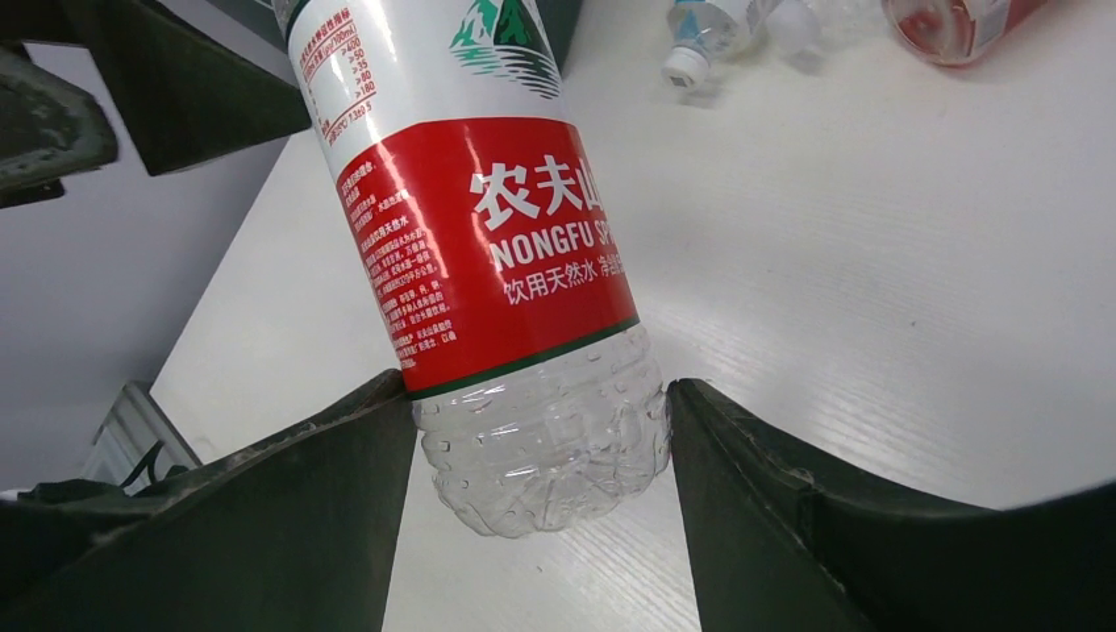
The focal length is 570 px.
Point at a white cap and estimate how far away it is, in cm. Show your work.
Pixel: (687, 65)
Endpoints: (667, 59), (704, 78)
Size in pixels = sqrt((704 - 667)^2 + (78 - 59)^2) = 42 px
True size: about 2.9 cm
Depth = focal length * true size / size in pixels = 570 * 2.9 / 42 = 39.4 cm
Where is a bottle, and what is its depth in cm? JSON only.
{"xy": [428, 73], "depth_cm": 11.5}
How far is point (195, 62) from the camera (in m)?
0.199
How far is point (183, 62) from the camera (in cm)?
19.9
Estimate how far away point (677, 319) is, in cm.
37.7
